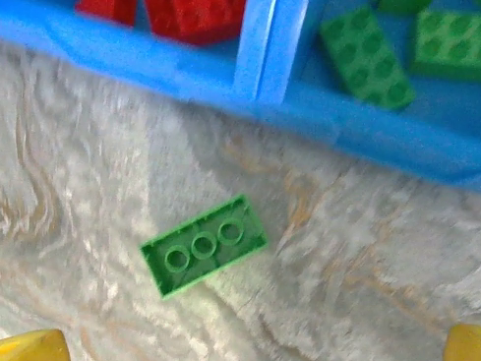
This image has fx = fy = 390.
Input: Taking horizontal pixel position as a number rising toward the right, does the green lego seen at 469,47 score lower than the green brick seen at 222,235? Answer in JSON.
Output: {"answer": "no"}
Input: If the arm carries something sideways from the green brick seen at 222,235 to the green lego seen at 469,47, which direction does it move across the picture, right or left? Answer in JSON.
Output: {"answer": "right"}
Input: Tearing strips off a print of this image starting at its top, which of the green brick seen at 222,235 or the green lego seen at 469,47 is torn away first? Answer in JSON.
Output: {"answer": "the green lego"}
